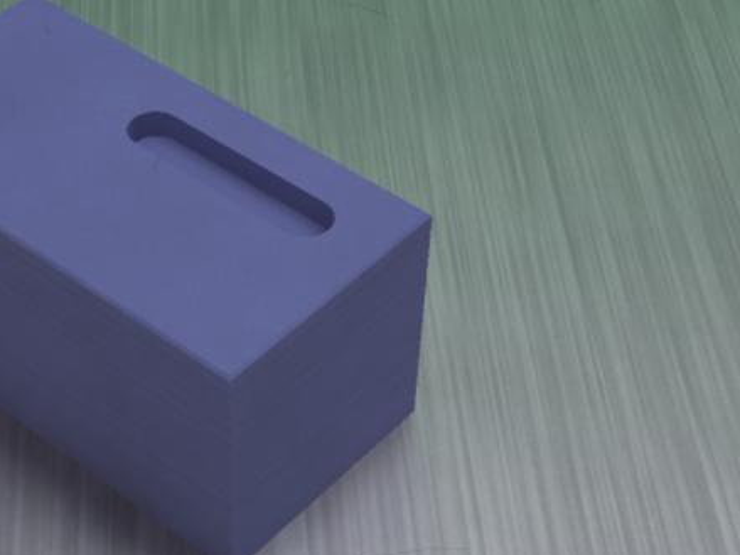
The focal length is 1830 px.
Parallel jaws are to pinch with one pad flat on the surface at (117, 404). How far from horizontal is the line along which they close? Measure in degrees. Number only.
0
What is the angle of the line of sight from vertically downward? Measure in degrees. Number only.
46
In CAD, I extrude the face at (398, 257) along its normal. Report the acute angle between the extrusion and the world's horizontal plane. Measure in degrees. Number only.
0
